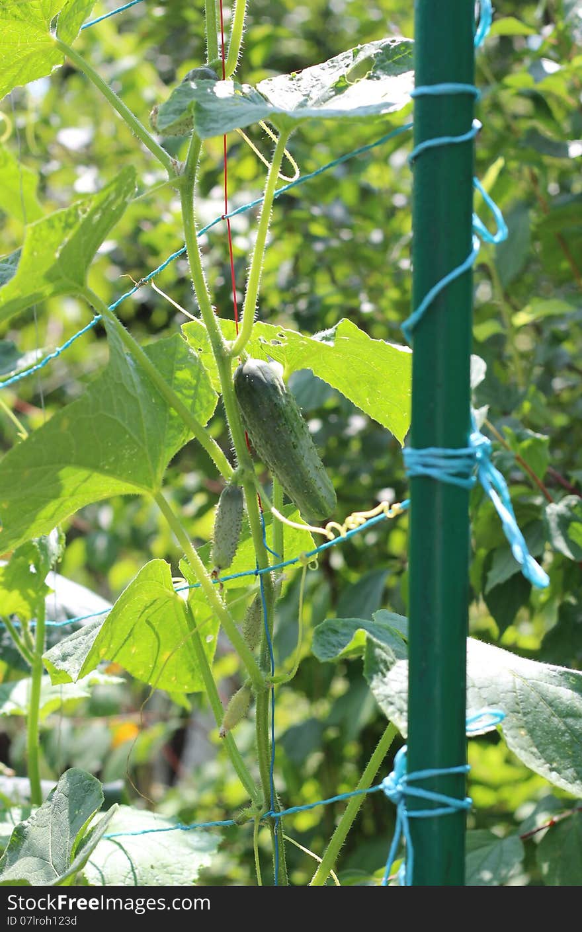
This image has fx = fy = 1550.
Depth of the immature cucumber fruit at pixel x=283, y=439 from the viewer? Report lengths in mm. Just the number.
Answer: 831
Length of the blue string knot at pixel x=489, y=481 (longest side)? Report lengths in mm. Just the number.
Answer: 83
Does the immature cucumber fruit at pixel x=283, y=439 surpass 70 mm in width?
Answer: nope
Give the true size of the immature cucumber fruit at pixel x=283, y=439 along its longest axis. Report lengths in mm. Just the number.
Answer: 94
